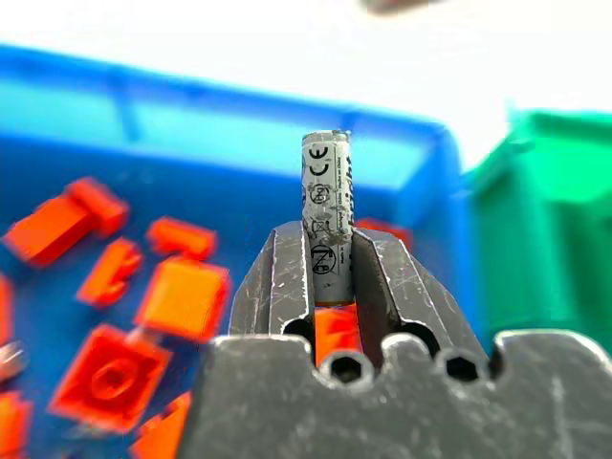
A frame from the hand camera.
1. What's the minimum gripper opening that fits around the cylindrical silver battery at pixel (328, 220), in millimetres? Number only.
14
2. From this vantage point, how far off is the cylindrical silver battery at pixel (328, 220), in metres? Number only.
0.098
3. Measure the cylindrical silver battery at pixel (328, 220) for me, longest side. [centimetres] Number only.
4.7
